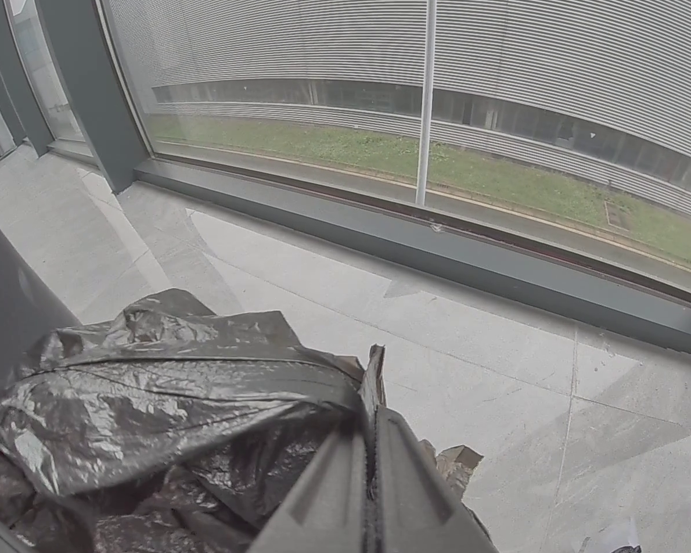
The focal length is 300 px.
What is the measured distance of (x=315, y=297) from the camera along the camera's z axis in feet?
1.519

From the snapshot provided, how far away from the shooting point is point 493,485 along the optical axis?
0.268 meters

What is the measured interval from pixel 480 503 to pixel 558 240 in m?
0.379

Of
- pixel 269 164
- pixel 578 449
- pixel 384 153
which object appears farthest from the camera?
pixel 269 164

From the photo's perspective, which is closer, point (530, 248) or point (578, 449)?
point (578, 449)

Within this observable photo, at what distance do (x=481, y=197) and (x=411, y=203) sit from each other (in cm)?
12.1

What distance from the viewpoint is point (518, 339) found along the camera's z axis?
0.374 m

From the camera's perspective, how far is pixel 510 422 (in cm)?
30.8

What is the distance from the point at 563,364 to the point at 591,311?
91 millimetres

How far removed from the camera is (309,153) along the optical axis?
527 mm

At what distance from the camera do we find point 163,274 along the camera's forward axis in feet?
1.733

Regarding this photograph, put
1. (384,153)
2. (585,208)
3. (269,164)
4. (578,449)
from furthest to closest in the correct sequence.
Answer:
(269,164) → (384,153) → (585,208) → (578,449)

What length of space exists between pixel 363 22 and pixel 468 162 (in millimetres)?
245

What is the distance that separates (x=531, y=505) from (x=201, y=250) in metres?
0.647

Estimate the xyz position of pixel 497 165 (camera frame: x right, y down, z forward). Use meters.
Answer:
(0.214, -0.154, 0.373)

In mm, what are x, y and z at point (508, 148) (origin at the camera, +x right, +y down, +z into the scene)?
(220, -171, 347)

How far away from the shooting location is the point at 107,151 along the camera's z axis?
2.227 feet

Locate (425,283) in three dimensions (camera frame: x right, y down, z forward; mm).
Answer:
(124, 12, 455)

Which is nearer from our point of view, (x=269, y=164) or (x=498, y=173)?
(x=498, y=173)

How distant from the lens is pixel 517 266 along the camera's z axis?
0.398m

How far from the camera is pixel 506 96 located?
0.304 meters

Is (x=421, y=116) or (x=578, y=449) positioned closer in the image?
(x=578, y=449)

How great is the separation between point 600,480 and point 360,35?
2.099ft
